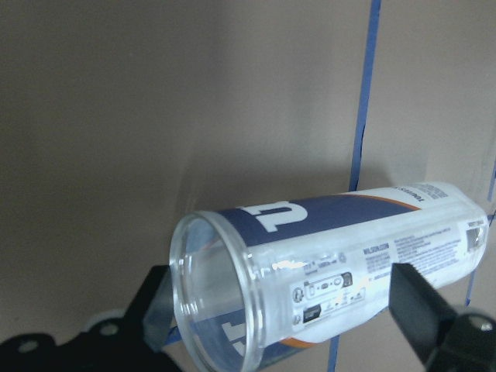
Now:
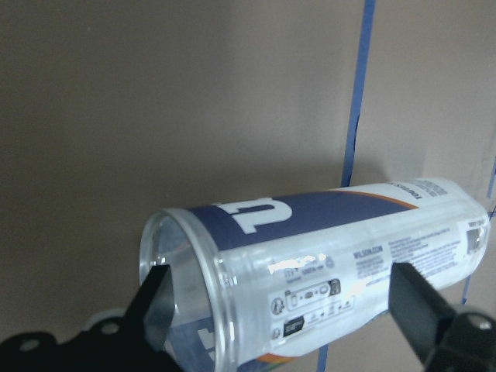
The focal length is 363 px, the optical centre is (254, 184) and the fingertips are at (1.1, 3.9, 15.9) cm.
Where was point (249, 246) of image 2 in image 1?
[272, 242]
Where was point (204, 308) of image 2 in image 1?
[228, 302]
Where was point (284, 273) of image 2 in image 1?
[303, 266]
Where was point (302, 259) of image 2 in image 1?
[318, 254]
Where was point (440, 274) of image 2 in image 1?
[443, 270]
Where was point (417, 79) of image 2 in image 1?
[418, 90]
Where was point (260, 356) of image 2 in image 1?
[284, 339]
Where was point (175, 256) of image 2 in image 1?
[201, 255]
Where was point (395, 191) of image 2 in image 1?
[399, 194]
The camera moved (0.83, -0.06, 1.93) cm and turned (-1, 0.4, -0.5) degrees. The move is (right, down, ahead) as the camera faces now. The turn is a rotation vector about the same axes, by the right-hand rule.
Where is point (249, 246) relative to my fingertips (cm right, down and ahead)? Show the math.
Same point in image 1: (272, 242)
Lens distortion: small
With the camera's turn undone = (272, 242) rotated by (1, -0.4, 0.5) degrees = (269, 236)
Parallax in x = 269 - 249 = 20 px
Pixels from centre = 269 - 254 = 15 px
Depth = (focal length × move right - pixels from centre × move ahead) / parallax = (363 × 0.83 - 15 × 1.93) / 20 = (301.29 - 28.95) / 20 = 272.34 / 20 = 13.6 cm
Right of the camera = (x - centre x) × depth / focal length = (249 - 254) × 13.6 / 363 = -0.2 cm
Down from the camera = (y - centre y) × depth / focal length = (246 - 184) × 13.6 / 363 = 2.3 cm
Offset = (right, down, depth) - fingertips = (-0.2, 2.3, 13.6) - (1.1, 3.9, 15.9) = (-1.3, -1.6, -2.3) cm
If I closed now, would that point be between the fingertips? no
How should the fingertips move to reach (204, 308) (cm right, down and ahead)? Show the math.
Same point in image 1: (228, 302)
Lens distortion: small
With the camera's turn undone = (228, 302) rotated by (1, -0.4, 0.5) degrees = (225, 295)
Parallax in x = 225 - 204 = 21 px
Pixels from centre = 225 - 254 = -29 px
Depth = (focal length × move right - pixels from centre × move ahead) / parallax = (363 × 0.83 - (-29) × 1.93) / 21 = (301.29 - (-55.97)) / 21 = 357.26 / 21 = 17.0 cm
Right of the camera = (x - centre x) × depth / focal length = (204 - 254) × 17.0 / 363 = -2.3 cm
Down from the camera = (y - centre y) × depth / focal length = (308 - 184) × 17.0 / 363 = 5.8 cm
Offset = (right, down, depth) - fingertips = (-2.3, 5.8, 17.0) - (1.1, 3.9, 15.9) = (-3.4, 1.9, 1.1) cm
If I closed now, would that point be between the fingertips? no
